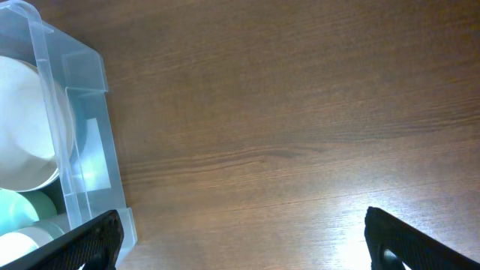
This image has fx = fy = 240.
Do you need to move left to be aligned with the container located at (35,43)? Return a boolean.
True
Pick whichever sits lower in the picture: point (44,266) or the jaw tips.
Point (44,266)
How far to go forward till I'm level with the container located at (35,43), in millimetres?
228 millimeters
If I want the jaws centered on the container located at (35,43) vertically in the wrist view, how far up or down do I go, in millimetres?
Up 50 millimeters
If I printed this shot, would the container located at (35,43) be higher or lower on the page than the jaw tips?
Higher
